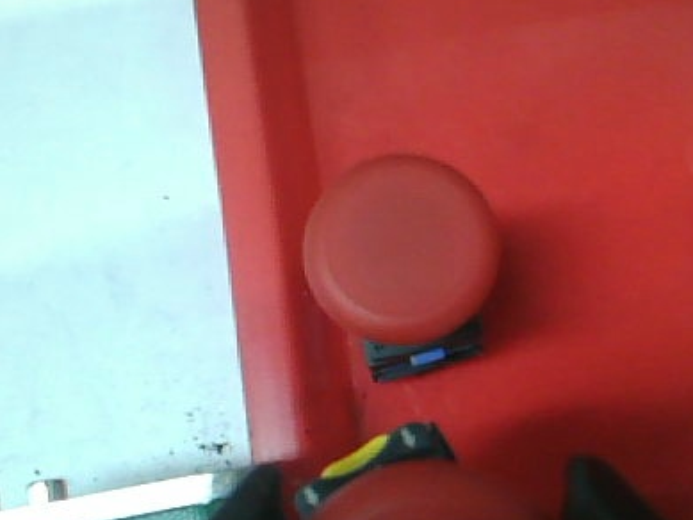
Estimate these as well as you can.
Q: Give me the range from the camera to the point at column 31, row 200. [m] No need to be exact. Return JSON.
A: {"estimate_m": 0.26}
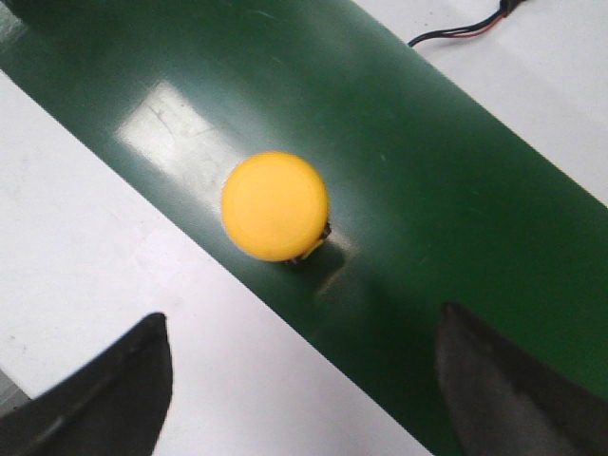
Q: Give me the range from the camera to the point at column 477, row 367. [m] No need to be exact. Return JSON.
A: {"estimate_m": 0.09}
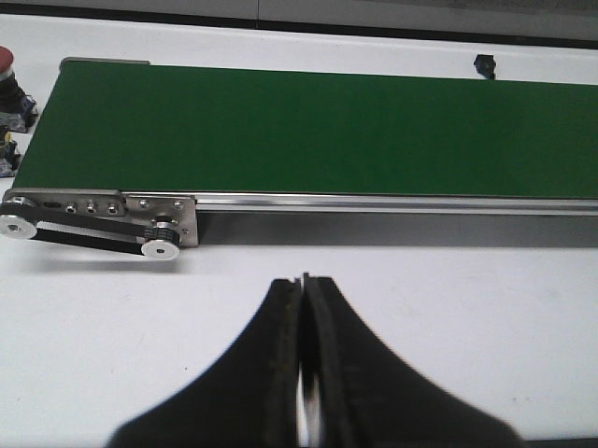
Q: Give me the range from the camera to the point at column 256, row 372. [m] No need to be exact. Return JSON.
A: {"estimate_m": 0.07}
